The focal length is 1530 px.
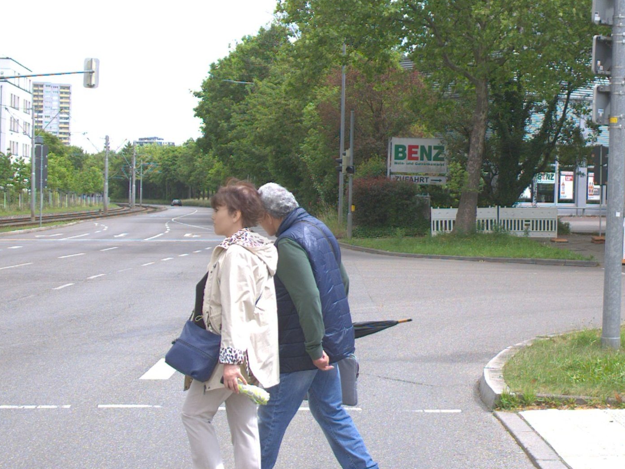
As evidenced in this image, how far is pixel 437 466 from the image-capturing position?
915 centimetres

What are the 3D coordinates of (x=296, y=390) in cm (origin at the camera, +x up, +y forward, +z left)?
(-72, 718, 8)

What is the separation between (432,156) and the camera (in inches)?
2171

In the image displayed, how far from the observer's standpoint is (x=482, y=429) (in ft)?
34.1

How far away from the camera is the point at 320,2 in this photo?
48.0m

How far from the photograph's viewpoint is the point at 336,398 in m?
7.61

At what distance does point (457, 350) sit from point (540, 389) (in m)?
4.17

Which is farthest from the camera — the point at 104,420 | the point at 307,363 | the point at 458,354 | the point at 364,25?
the point at 364,25

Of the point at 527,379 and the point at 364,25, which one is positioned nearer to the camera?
the point at 527,379

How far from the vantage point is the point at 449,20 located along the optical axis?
45667 mm

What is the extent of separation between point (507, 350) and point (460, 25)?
1202 inches

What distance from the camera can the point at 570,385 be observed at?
38.0 feet

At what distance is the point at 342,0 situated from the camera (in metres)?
42.0

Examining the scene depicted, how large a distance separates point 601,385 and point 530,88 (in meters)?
39.5

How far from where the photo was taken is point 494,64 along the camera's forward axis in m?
46.7

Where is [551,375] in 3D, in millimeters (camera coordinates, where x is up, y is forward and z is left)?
(-1111, 12144, -1896)

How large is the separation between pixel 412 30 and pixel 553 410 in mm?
36409

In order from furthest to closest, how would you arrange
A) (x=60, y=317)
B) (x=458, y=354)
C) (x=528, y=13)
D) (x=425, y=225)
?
(x=425, y=225) → (x=528, y=13) → (x=60, y=317) → (x=458, y=354)

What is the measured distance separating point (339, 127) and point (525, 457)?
5250cm

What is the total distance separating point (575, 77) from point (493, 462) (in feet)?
116

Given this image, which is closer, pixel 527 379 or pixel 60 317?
pixel 527 379

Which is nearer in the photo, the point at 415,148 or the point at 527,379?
the point at 527,379

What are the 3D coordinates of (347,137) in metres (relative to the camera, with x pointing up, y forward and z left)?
(3.71, 59.08, -1.33)
